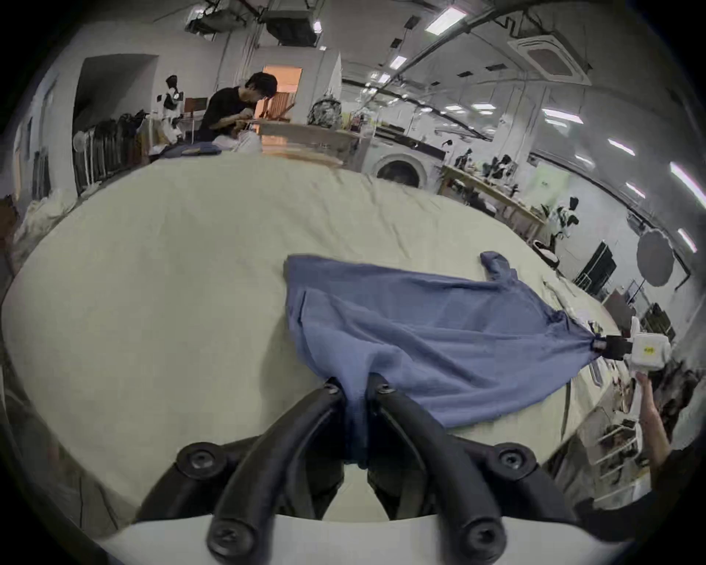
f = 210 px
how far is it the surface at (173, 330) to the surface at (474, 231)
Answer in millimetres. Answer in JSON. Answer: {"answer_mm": 906}
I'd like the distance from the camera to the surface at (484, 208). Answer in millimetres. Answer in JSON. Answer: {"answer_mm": 3780}
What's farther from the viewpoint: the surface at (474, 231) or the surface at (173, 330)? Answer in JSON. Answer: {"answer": "surface at (474, 231)"}
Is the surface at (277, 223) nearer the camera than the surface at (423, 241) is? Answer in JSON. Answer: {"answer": true}
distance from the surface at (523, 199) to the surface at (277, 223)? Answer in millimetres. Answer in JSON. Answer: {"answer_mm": 5939}
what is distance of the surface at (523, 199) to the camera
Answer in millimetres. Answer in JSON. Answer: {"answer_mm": 3839}
